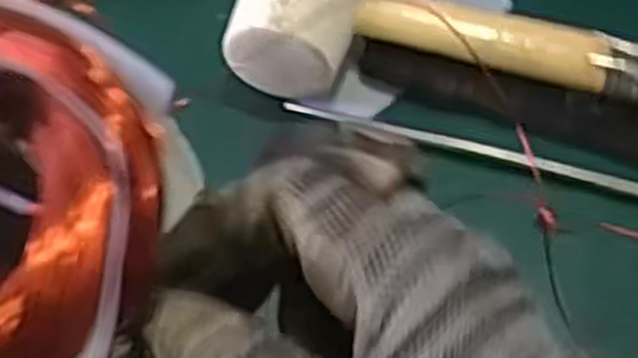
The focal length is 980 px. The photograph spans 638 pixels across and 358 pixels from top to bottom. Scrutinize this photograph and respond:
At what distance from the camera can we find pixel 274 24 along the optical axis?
1.376ft

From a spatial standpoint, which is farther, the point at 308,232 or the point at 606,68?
the point at 606,68

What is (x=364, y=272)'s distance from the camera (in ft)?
0.674

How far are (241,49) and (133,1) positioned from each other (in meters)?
0.089

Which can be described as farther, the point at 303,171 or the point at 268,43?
the point at 268,43

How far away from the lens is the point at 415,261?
20.2 centimetres

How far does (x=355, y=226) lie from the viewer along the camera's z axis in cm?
21.1

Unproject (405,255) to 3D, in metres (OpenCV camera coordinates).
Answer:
(0.018, 0.016, 0.204)

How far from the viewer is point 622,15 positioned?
1.589 feet

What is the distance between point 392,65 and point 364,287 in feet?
0.879

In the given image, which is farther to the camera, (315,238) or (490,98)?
(490,98)

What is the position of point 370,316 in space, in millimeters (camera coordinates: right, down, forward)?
(11, 28, 203)

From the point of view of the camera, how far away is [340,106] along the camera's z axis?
1.518 ft

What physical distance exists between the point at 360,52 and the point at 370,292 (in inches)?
10.73

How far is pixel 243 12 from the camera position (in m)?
0.434

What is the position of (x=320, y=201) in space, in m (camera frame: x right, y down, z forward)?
(0.000, 0.005, 0.216)

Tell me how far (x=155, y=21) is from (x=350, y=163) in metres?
0.274

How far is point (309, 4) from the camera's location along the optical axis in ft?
1.395

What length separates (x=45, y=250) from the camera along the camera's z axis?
0.202 metres

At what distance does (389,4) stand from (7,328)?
29.7cm

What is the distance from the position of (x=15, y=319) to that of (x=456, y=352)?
3.47 inches
